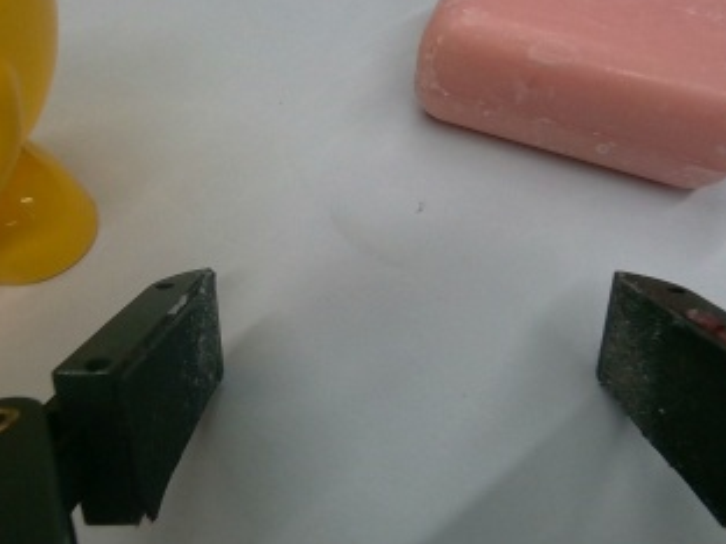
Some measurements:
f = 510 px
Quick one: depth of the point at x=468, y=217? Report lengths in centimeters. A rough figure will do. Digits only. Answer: 12
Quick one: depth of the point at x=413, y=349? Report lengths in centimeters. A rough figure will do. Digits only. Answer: 10
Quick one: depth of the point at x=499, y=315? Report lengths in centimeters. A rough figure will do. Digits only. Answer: 11
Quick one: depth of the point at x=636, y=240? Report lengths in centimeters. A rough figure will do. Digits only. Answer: 12
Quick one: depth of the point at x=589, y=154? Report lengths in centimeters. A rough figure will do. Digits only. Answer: 12
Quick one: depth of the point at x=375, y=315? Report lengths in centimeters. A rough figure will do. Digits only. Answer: 11
